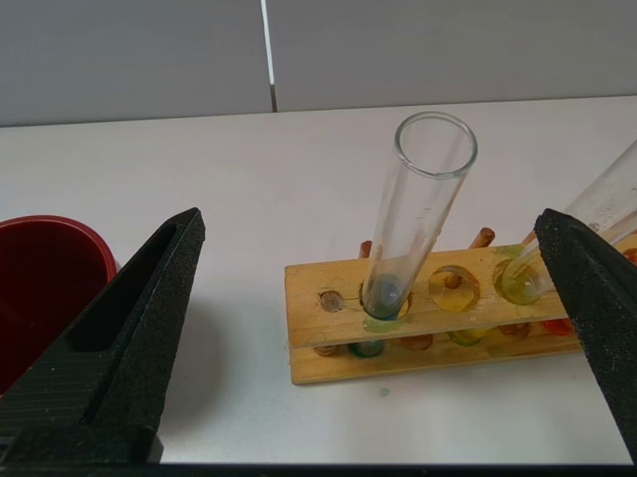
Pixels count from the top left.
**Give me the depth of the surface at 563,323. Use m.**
0.245 meters from the camera.

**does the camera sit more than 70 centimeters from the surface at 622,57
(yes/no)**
no

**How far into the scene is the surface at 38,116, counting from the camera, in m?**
Estimated at 0.339 meters.

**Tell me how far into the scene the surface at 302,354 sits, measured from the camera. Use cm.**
Close to 24.2 centimeters.

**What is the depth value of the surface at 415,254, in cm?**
Roughly 12.7 centimeters from the viewpoint.

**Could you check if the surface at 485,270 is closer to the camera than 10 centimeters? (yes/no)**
no

